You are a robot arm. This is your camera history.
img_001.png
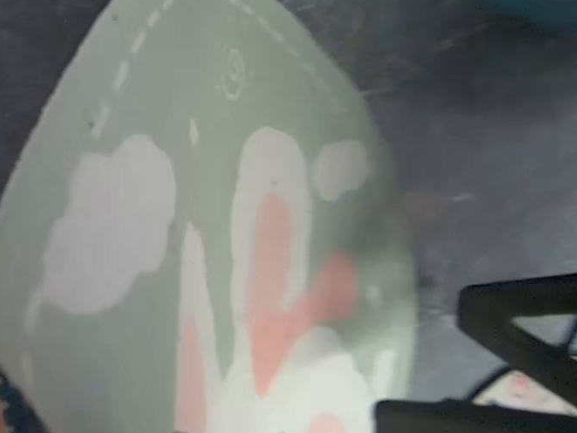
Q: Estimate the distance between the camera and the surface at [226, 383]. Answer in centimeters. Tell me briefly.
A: It's roughly 15.2 cm from the lens.
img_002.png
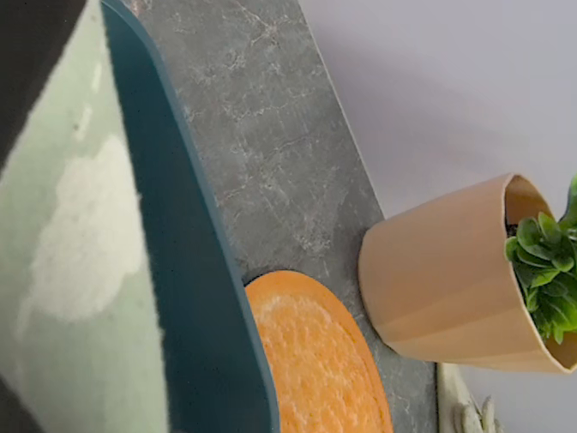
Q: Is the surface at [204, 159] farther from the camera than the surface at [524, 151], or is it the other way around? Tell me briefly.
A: The surface at [524, 151] is the farther one.
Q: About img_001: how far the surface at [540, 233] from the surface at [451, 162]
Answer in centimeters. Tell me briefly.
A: approx 5.7 cm
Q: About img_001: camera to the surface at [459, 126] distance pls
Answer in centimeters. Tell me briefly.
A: 21.6 cm, roughly.
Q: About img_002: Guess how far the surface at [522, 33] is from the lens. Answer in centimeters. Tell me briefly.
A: 55.7 cm.
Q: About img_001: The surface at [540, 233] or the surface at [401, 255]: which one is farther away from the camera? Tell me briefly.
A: I'd go with the surface at [540, 233].
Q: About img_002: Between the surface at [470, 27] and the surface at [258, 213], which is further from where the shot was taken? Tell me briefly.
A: The surface at [470, 27] is the more distant one.
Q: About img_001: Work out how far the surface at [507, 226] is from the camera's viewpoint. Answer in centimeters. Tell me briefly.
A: I'd say 23.9 cm.
